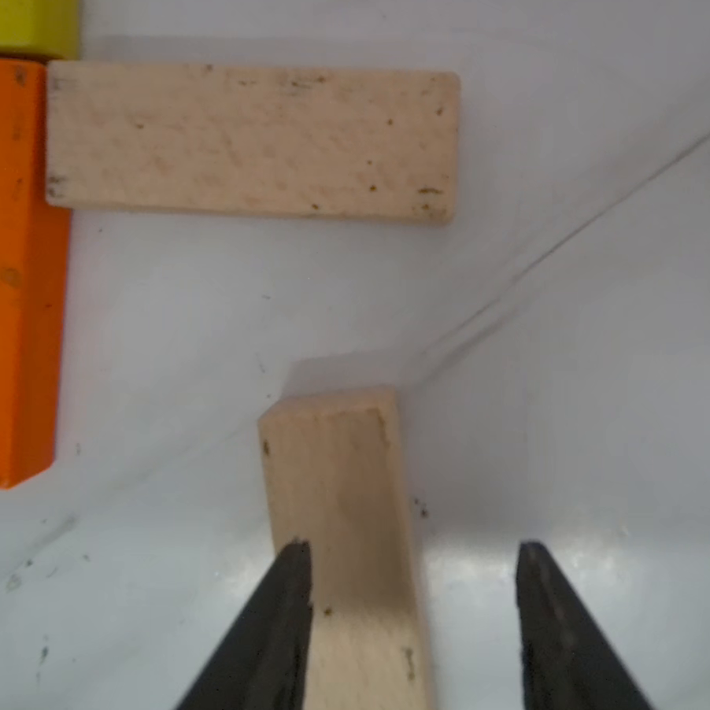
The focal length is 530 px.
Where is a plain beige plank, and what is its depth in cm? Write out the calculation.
Position in the image: (203, 138)
Endpoints: (47, 133), (457, 148)
Span in pixels = sqrt((457 - 47)**2 + (148 - 133)**2) = 410 px
Real span ~ 8.8 cm
Depth = focal length * real span / span in pixels = 530 * 8.8 / 410 = 11.4 cm
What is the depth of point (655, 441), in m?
0.121
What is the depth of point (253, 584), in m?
0.128
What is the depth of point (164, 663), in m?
0.130
